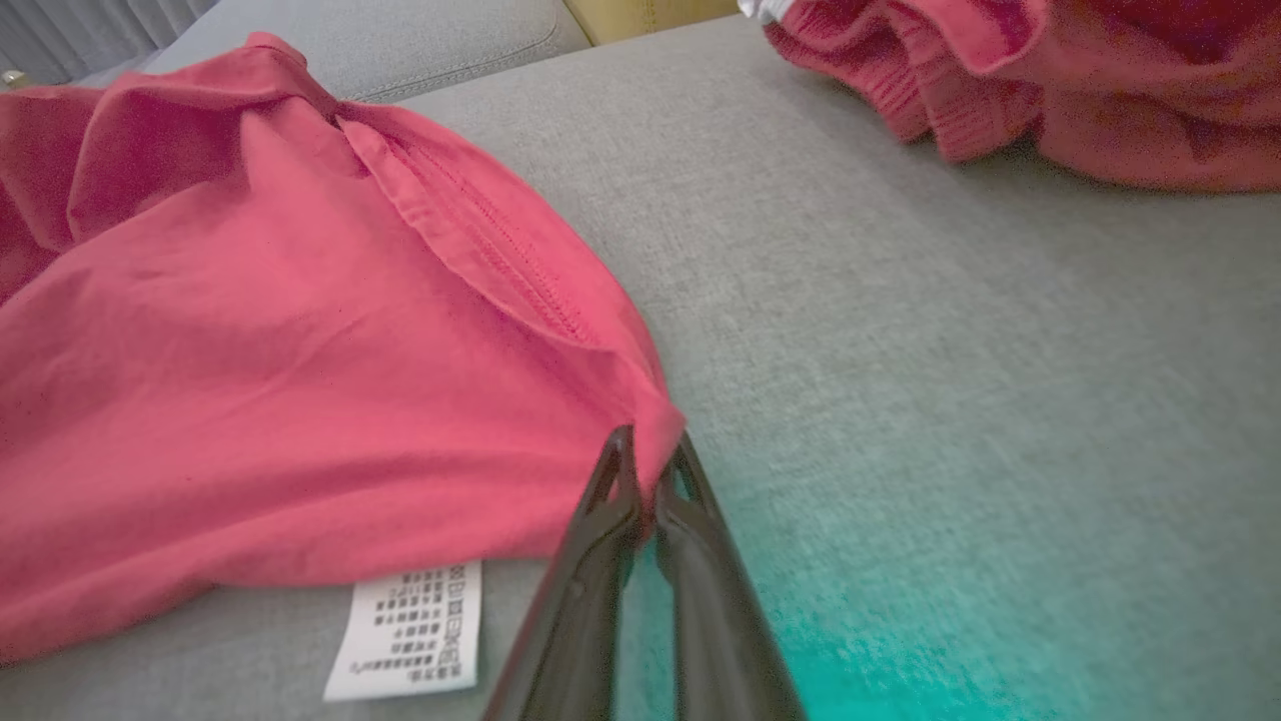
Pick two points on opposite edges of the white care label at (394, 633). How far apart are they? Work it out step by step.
Real size ≈ 2.7 cm
Endpoints: (342, 639), (480, 624)
Size in the image = √((480 − 342)² + (639 − 624)²) = 139 px
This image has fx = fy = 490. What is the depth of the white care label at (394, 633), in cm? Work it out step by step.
Distance from the camera = focal length × real size / size in the image = 490 × 2.7 / 139 = 9.5 cm
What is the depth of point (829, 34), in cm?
15.3
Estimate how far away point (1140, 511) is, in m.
0.09
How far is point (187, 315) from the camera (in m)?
0.13
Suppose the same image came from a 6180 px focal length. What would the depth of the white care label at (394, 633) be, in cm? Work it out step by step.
Distance from the camera = focal length × real size / size in the image = 6180 × 2.7 / 139 = 120.0 cm
